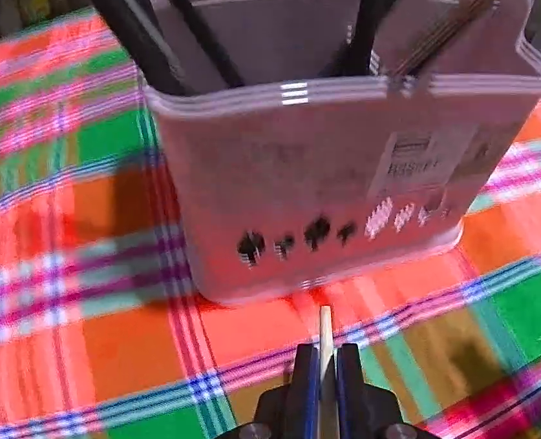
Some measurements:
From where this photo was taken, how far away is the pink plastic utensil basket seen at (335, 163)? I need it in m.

Roughly 0.129 m.

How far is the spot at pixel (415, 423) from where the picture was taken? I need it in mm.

Maybe 146 mm.

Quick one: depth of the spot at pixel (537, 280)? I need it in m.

The depth is 0.185 m.

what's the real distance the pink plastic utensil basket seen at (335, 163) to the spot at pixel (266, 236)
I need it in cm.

Around 4.3 cm, point to point.

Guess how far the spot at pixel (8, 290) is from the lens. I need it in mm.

It's about 176 mm away.

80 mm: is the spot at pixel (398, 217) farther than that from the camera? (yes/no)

yes

